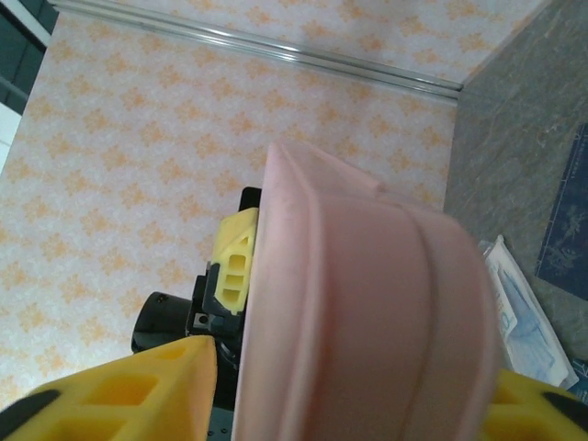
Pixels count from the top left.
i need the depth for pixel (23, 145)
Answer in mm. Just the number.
769
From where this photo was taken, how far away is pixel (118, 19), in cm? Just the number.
80.4
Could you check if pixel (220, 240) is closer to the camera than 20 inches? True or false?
True.
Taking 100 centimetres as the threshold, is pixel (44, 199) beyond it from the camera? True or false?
False.
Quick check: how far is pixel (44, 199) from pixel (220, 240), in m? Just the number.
0.729
